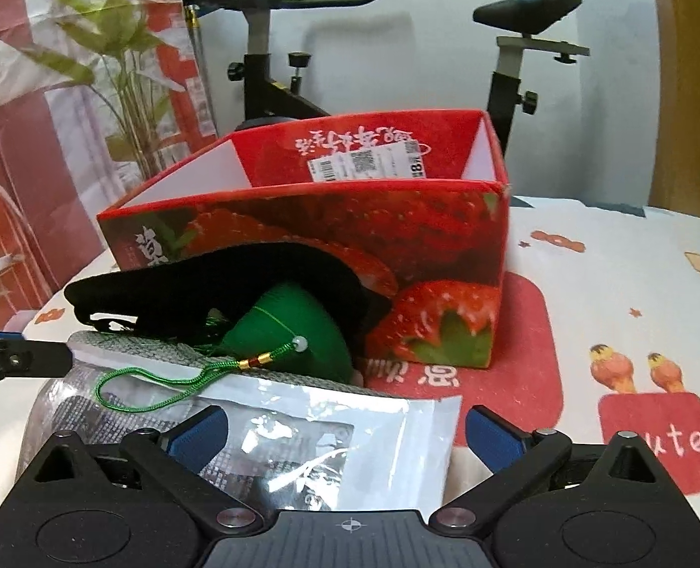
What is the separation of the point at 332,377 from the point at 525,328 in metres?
0.156

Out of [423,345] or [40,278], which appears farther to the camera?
[40,278]

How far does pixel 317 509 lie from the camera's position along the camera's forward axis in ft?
0.440

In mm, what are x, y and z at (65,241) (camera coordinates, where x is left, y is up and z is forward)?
(450, 80, 467)

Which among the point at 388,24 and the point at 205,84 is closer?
the point at 388,24

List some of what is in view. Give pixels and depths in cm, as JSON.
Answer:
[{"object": "plastic-wrapped pack", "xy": [313, 441], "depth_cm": 15.4}]

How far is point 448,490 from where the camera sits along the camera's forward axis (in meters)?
0.169

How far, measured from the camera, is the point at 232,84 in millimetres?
1087

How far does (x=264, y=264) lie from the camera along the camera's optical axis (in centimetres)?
19.4

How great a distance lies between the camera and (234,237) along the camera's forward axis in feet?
0.739

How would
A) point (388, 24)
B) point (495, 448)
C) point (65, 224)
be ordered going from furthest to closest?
point (388, 24)
point (65, 224)
point (495, 448)

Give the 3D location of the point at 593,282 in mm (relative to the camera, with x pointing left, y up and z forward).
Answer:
(-218, 6, 285)

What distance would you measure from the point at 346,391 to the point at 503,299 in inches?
6.92

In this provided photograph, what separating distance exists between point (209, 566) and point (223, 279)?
175 millimetres

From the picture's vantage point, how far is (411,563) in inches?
1.81

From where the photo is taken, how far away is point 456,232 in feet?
0.597

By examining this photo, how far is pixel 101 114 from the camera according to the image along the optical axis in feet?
1.626

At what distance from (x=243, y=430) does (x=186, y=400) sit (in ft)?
0.145
